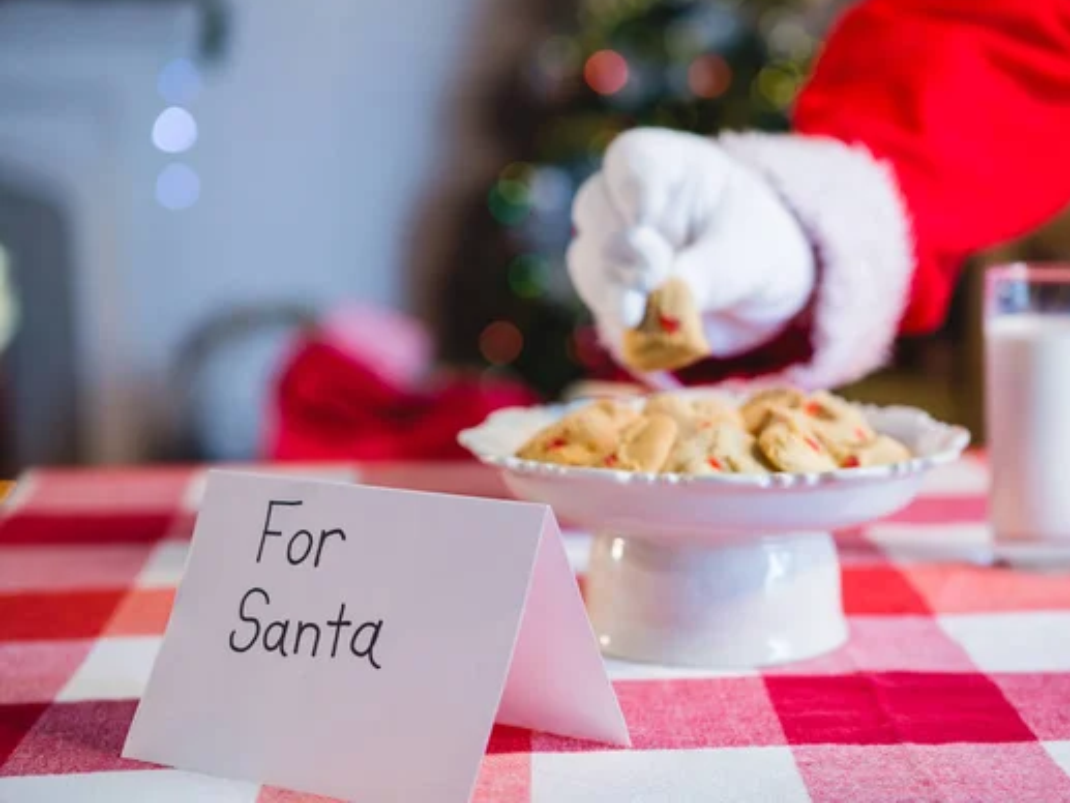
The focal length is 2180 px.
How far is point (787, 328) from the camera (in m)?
1.12
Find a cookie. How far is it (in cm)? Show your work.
Position in the image: (576, 437)
Opposite edges: (518, 456), (636, 414)
Apparent size = √((636 − 518)² + (456 − 414)²) = 125 px
True size ≈ 5.2 cm
Depth = focal length × true size ÷ apparent size = 2180 × 5.2 ÷ 125 = 90.7 cm
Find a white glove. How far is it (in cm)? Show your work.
Position in the image: (688, 241)
Opposite edges: (580, 191), (810, 294)
Apparent size = √((810 − 580)² + (294 − 191)²) = 252 px
True size ≈ 11.7 cm
Depth = focal length × true size ÷ apparent size = 2180 × 11.7 ÷ 252 = 101.2 cm
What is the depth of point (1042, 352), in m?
1.05
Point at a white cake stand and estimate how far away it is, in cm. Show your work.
Position in the image: (717, 543)
Opposite edges: (514, 493), (961, 452)
Apparent size = √((961 − 514)² + (493 − 452)²) = 449 px
True size ≈ 18.5 cm
Depth = focal length × true size ÷ apparent size = 2180 × 18.5 ÷ 449 = 89.8 cm
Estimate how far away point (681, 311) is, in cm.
96.6
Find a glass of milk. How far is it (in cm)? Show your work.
Position in the image: (1052, 412)
Opposite edges: (1052, 265), (1054, 566)
Apparent size = √((1054 − 1052)² + (566 − 265)²) = 301 px
True size ≈ 14.6 cm
Depth = focal length × true size ÷ apparent size = 2180 × 14.6 ÷ 301 = 105.7 cm
